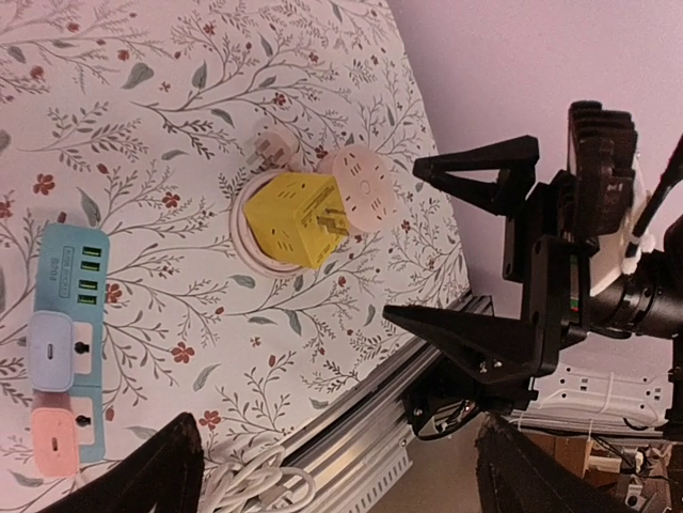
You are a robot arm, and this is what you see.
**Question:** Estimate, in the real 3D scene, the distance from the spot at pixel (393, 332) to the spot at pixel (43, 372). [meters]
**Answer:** That's roughly 0.38 m.

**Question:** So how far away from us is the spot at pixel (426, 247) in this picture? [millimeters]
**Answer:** Maybe 516 mm.

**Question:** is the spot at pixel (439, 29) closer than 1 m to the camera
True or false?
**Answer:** true

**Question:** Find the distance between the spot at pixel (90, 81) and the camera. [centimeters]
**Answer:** About 22 cm.

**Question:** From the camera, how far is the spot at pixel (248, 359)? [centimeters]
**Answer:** The depth is 31 cm.

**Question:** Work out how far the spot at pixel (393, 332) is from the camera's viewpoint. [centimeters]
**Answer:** I'd estimate 45 cm.

